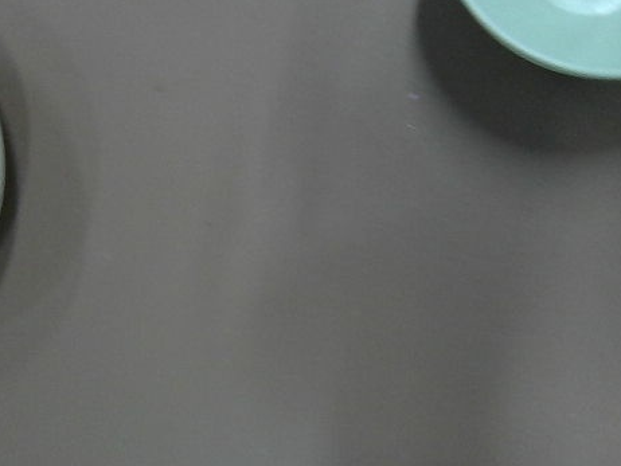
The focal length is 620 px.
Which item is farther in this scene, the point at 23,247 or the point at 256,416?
the point at 23,247

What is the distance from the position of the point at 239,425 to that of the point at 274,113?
15.6 cm

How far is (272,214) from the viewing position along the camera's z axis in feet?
1.007

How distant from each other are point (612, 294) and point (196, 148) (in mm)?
206

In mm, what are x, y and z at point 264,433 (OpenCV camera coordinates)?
(-23, 98, 311)

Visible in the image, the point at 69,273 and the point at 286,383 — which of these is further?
the point at 69,273

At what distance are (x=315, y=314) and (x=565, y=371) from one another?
0.115 metres

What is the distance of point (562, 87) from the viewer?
277mm

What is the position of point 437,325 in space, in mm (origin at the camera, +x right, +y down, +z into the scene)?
(59, 43, 292)

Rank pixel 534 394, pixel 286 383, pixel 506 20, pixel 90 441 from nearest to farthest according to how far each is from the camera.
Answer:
pixel 506 20, pixel 534 394, pixel 286 383, pixel 90 441

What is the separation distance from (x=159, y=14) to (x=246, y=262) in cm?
13.7

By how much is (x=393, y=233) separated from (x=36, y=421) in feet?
0.709

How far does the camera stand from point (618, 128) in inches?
10.74

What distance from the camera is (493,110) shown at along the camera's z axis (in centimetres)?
28.3

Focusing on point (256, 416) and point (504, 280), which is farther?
point (256, 416)

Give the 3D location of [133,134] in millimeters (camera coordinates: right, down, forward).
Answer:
(-93, -51, 322)

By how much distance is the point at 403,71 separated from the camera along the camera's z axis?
0.291 meters

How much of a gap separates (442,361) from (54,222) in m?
0.214

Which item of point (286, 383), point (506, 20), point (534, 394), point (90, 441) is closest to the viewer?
point (506, 20)

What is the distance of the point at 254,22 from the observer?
30.6 centimetres

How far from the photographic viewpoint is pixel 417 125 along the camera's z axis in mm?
291

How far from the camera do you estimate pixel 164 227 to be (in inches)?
12.57

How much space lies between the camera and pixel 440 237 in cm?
29.0
